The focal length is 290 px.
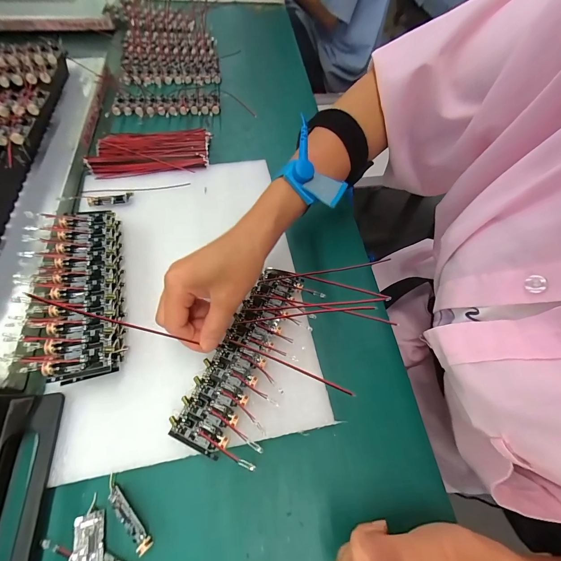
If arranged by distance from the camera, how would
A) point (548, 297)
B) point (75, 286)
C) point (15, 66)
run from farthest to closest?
point (15, 66) > point (75, 286) > point (548, 297)

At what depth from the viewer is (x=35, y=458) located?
206 millimetres

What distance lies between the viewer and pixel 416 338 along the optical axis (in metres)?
0.34

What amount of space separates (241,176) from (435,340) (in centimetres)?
28.3

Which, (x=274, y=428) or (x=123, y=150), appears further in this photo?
(x=123, y=150)

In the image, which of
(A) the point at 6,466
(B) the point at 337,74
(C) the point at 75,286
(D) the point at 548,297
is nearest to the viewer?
(D) the point at 548,297

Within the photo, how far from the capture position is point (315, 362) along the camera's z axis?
0.24 m

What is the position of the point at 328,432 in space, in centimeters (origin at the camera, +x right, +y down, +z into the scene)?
(3.8, 11.9, 23.1)

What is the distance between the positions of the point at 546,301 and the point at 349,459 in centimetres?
17.1

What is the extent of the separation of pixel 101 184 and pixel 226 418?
30.2cm

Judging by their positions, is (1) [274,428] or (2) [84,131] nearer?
(1) [274,428]

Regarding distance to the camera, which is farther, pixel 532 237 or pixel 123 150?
pixel 123 150

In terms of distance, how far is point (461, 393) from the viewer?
0.657ft

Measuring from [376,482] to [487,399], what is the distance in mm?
100

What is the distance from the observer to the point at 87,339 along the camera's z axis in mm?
229

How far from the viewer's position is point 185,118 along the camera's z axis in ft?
1.43

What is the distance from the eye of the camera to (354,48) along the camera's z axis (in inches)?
36.52

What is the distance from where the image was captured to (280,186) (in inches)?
9.09

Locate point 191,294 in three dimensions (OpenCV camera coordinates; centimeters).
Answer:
(-6.3, 1.0, 20.8)

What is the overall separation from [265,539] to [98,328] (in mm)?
195

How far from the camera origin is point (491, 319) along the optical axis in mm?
205

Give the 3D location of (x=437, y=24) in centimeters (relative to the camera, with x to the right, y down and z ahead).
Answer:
(11.9, -19.4, 22.4)

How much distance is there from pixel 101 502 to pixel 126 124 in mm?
449
